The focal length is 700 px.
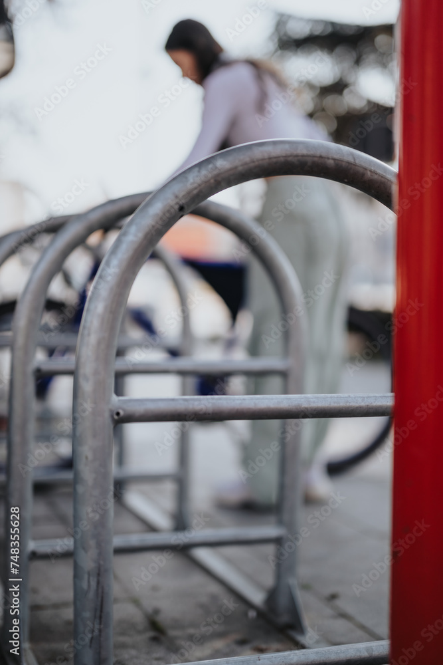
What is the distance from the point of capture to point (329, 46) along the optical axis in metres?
9.67

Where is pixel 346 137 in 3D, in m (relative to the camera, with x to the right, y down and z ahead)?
(1.72, -2.69, 9.66)

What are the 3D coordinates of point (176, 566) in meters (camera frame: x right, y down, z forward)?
(-0.13, 0.67, 2.01)

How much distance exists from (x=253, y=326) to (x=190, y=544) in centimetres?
101

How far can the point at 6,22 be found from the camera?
102 inches

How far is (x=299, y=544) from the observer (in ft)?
7.38

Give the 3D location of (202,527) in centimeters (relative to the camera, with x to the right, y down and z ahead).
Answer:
(-6, 66, 236)

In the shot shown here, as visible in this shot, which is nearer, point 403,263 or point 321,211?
point 403,263

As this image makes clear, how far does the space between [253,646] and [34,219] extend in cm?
198

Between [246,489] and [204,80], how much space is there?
1433 mm

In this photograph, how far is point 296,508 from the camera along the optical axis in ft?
5.37

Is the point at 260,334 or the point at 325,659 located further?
the point at 260,334

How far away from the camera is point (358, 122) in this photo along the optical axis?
9.12 meters

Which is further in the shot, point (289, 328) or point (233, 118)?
point (233, 118)

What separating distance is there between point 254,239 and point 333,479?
1763mm

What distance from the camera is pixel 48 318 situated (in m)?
3.24

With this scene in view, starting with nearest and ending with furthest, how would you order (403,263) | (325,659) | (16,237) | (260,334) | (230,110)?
(403,263) < (325,659) < (16,237) < (230,110) < (260,334)

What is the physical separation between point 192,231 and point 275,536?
4264 mm

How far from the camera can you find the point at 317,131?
8.18 feet

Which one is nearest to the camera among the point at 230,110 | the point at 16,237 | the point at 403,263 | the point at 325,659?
the point at 403,263

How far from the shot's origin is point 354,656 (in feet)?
3.26

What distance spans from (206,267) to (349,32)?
730 centimetres

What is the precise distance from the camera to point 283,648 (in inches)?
59.1
